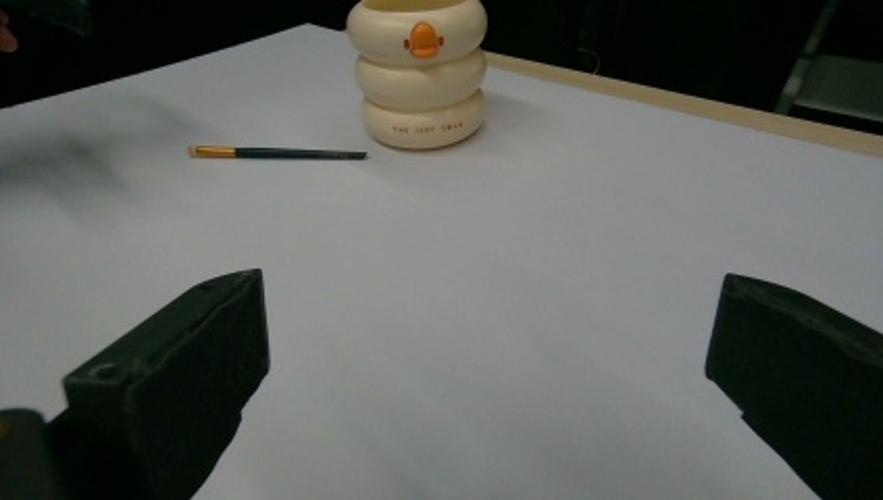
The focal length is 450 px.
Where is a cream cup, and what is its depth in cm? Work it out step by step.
Location: (400, 36)
Edges: (348, 33), (484, 33)
Apparent size = 484 - 348 = 136 px
Real size ≈ 9.5 cm
Distance = focal length · real size / apparent size = 450 · 9.5 / 136 = 31.4 cm
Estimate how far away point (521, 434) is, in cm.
17.8
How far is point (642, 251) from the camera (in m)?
0.26
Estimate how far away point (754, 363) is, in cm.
7.3
